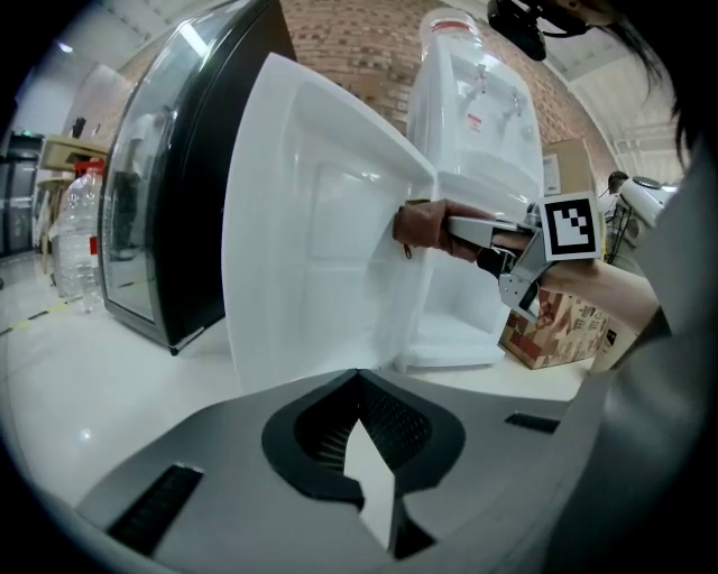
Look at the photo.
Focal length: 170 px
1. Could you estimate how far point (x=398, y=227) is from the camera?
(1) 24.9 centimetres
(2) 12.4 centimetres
1
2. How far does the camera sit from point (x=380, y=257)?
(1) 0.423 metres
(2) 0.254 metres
2
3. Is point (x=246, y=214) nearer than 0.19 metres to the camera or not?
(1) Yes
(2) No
1
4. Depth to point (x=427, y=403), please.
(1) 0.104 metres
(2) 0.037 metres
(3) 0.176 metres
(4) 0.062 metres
4
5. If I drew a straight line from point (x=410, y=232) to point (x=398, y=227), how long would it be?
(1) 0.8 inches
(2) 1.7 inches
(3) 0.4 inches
1
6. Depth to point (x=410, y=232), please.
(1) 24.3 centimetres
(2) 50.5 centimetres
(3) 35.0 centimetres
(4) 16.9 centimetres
1
